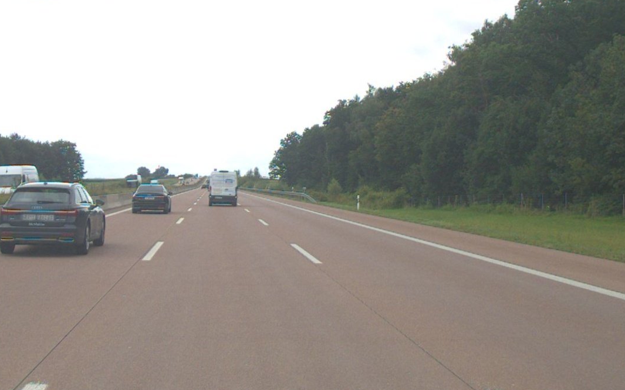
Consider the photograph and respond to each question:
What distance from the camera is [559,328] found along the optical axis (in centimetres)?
1071

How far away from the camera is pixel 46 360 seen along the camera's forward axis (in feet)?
26.6

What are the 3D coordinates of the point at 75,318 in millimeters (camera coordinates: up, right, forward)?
(-1349, -2702, 10673)

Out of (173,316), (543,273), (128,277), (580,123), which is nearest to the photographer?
(173,316)

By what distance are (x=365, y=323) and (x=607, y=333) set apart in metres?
2.57

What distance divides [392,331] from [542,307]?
3.16 metres

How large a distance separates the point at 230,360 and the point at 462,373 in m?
1.99

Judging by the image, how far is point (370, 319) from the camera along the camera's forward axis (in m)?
11.2

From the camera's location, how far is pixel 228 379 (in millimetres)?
7540

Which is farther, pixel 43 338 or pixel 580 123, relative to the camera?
pixel 580 123

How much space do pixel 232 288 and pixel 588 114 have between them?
204 ft

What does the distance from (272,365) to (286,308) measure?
370 centimetres

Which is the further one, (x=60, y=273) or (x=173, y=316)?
(x=60, y=273)

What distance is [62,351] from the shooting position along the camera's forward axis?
8.56m

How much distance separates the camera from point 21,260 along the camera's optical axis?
18.4 m

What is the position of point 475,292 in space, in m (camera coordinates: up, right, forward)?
(-1.38, 2.40, 14.31)

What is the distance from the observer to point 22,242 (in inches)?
655

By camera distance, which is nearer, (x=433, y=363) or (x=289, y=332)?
(x=433, y=363)

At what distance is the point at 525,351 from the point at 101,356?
157 inches

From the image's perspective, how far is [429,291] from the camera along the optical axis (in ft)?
47.0

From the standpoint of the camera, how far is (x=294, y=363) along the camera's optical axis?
829cm

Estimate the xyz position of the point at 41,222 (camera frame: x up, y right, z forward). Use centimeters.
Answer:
(-48, -489, 1677)

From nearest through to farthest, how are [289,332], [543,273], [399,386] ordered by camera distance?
[399,386]
[289,332]
[543,273]
